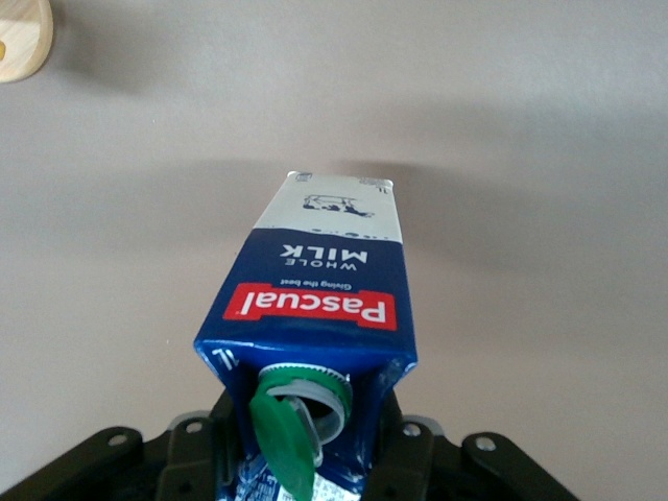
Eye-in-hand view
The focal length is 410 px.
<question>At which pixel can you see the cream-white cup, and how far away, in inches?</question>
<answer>No cream-white cup visible</answer>
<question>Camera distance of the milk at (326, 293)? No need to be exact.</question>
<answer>Approximately 6 inches</answer>
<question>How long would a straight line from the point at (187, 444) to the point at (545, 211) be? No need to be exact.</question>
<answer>Approximately 17 inches</answer>
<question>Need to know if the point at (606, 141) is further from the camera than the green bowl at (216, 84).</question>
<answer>Not found</answer>
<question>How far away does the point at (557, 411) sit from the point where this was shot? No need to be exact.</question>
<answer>Approximately 21 inches</answer>
